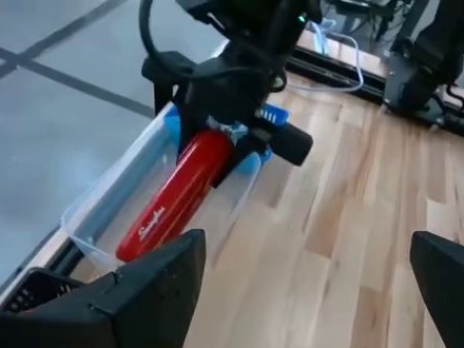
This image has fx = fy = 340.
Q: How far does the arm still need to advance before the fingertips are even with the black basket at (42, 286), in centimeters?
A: 17.5 cm
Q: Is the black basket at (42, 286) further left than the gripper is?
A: Yep
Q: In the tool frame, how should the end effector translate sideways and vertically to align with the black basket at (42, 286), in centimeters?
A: 23.5 cm to the left, 13.8 cm down
